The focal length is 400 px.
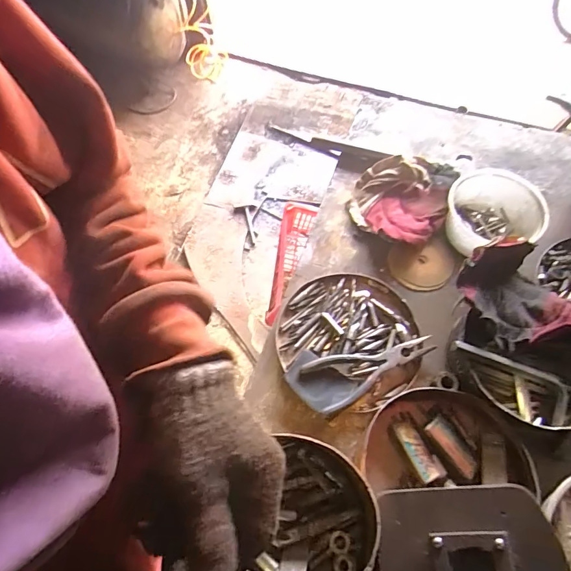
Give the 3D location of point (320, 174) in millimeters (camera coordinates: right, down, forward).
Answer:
(130, -415, 1491)

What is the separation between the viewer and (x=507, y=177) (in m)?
0.60

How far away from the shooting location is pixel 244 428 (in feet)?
0.86

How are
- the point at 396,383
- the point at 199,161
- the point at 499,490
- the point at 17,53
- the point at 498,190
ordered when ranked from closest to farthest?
the point at 17,53, the point at 499,490, the point at 396,383, the point at 498,190, the point at 199,161

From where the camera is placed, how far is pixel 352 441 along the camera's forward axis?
51.7 centimetres

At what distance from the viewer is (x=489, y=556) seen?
15.57 inches

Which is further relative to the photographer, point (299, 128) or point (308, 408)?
point (299, 128)

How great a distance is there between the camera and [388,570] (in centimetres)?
41.7

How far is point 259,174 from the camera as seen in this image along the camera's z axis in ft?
4.98

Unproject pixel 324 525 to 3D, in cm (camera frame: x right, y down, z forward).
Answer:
(4.5, 27.5, 45.5)

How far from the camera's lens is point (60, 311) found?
203mm

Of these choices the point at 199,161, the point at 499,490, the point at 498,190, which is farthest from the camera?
the point at 199,161

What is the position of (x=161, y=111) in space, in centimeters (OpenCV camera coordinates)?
(-51.8, -73.0, 166.7)

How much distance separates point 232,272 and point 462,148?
88.7 cm

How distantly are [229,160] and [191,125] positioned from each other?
0.29 meters

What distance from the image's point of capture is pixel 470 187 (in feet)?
2.04

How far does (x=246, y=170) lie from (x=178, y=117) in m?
0.43

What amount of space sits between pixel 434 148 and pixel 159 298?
614 mm

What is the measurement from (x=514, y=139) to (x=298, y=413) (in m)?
0.61

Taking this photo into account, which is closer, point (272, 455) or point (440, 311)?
point (272, 455)

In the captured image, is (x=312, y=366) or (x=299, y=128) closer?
(x=312, y=366)

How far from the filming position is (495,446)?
1.589 feet

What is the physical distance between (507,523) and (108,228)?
18.21 inches
